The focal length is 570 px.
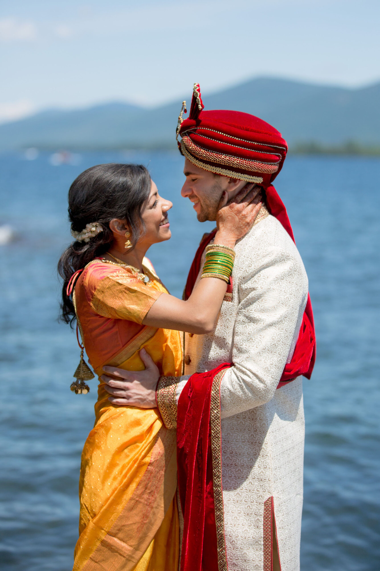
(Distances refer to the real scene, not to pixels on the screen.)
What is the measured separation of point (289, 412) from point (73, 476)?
3.43 metres

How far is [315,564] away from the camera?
13.8 feet

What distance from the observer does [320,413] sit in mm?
6648

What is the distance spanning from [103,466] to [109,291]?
26.8 inches

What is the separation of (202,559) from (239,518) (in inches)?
8.5

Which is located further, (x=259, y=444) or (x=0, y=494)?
(x=0, y=494)

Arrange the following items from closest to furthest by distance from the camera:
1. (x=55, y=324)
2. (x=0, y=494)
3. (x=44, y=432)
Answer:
(x=0, y=494) < (x=44, y=432) < (x=55, y=324)

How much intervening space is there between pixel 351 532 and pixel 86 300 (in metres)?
3.41

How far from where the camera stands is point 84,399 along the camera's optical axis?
22.6ft

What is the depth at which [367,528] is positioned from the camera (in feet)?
14.9

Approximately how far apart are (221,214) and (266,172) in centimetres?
23

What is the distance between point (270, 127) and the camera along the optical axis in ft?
6.93

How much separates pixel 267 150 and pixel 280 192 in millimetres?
44694

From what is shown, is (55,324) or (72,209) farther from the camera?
(55,324)

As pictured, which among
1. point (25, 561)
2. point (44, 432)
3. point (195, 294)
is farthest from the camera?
point (44, 432)

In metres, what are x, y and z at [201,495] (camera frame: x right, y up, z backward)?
(0.04, -0.80, -2.17)

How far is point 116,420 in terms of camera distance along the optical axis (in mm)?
2242

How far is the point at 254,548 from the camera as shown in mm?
2197

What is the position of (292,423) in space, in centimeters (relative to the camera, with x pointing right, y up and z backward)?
(42, -57, -236)

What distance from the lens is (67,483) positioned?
16.6 ft

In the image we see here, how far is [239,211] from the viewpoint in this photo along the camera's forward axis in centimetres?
218

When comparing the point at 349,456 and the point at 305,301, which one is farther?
the point at 349,456

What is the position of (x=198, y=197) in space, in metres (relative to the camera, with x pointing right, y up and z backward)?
(0.03, 0.35, -2.25)
